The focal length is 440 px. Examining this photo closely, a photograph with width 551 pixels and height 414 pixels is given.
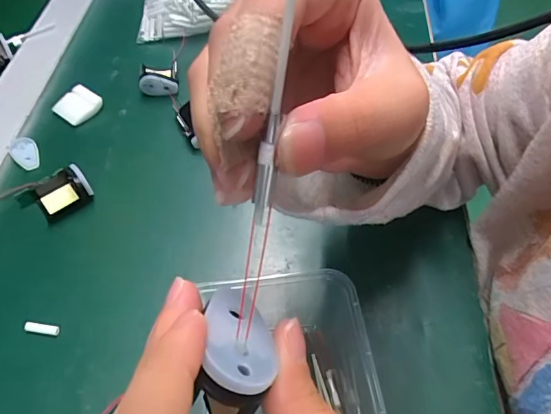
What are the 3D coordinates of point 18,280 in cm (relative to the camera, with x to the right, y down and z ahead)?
(-18.6, 5.3, 31.7)

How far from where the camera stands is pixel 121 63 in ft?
1.520

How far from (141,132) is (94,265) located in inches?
5.49

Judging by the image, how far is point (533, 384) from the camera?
24.7 centimetres

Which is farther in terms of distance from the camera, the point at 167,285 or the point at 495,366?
the point at 167,285

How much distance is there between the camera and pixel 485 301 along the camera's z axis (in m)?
0.316

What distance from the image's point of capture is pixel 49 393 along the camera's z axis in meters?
0.281

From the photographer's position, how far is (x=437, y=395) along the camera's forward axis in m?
0.280

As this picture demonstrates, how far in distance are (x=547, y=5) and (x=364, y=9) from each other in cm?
240.4

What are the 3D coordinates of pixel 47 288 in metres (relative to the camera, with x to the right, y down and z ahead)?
(-0.165, 0.059, 0.317)

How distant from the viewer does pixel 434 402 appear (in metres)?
0.277

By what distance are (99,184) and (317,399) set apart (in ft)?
1.022

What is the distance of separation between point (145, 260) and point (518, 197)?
0.268m

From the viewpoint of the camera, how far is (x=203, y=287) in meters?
0.262

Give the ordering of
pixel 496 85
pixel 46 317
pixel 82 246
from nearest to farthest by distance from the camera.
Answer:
1. pixel 496 85
2. pixel 46 317
3. pixel 82 246

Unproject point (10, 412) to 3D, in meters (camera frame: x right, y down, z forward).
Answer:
(-0.165, 0.128, 0.273)

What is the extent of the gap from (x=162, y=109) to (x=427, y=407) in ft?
1.100

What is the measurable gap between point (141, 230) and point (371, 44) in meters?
0.267

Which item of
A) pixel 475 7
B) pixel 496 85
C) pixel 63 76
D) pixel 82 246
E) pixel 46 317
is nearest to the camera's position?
pixel 496 85

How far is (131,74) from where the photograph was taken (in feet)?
1.489

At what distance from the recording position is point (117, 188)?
37.5cm

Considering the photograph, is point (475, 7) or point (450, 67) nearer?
point (450, 67)

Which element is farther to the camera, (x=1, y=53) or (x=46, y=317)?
(x=1, y=53)
